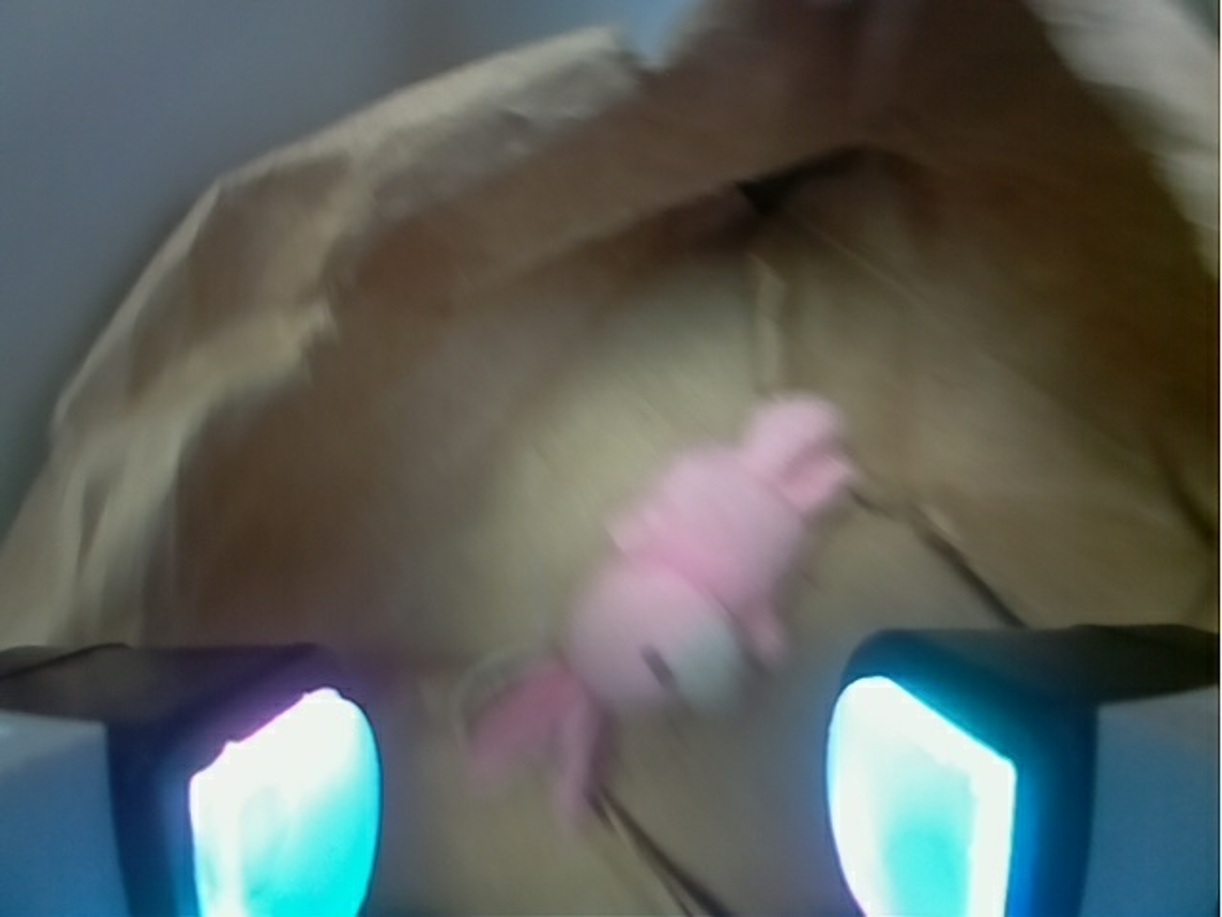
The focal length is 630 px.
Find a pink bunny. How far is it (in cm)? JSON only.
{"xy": [673, 616], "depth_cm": 12.8}
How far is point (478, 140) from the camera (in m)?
0.084
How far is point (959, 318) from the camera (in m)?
0.161
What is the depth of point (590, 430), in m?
0.166
